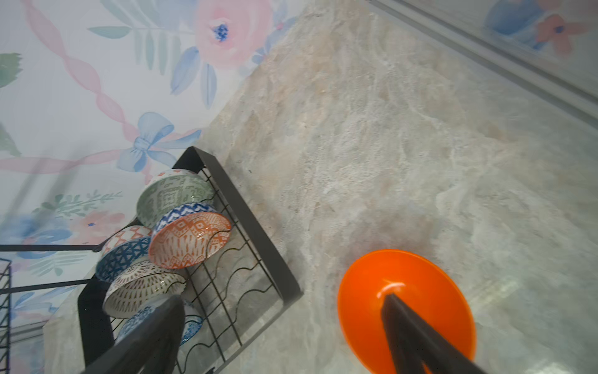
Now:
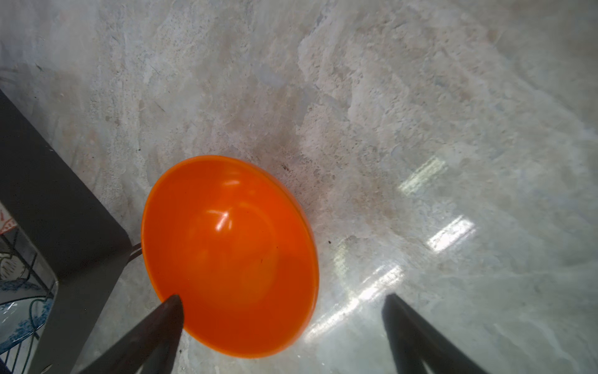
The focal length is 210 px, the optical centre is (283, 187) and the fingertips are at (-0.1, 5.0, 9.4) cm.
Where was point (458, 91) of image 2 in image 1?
[551, 241]
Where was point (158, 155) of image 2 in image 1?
[322, 236]
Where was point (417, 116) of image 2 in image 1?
[523, 250]
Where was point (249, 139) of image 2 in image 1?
[396, 240]
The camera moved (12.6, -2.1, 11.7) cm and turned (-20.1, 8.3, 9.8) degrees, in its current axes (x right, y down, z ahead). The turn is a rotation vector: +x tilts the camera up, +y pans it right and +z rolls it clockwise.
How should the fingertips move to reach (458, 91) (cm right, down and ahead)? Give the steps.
Match in image 1: (551, 241)
Lens distortion: small, but non-square pixels can throw off triangulation
Depth ~ 11.6 cm
Right of the camera ~ 9.8 cm
Down from the camera ~ -5.0 cm
Offset = (right, down, depth) - fingertips = (9.8, -5.0, 11.6) - (-0.1, 5.0, 9.4) = (9.9, -10.0, 2.2) cm
Would closing now pinch that exact spot? no
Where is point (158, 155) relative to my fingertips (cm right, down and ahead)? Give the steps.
Match in image 1: (322, 236)
Lens distortion: small
With the camera's turn undone = (322, 236) rotated by (20.1, -8.3, -9.8) degrees = (292, 157)
Shift in x = 292 - 158 = 134 px
Pixels from centre = 292 - 283 = 9 px
Depth = (focal length * move right - pixels from centre * move ahead) / shift = (210 * 12.6 - 9 * 11.7) / 134 = (2646 - 105.3) / 134 = 2540.7 / 134 = 19.0 cm
Right of the camera ~ -11.3 cm
Down from the camera ~ -2.7 cm
Offset = (right, down, depth) - fingertips = (-11.3, -2.7, 19.0) - (-0.1, 5.0, 9.4) = (-11.2, -7.7, 9.6) cm
Would closing now pinch that exact spot? no
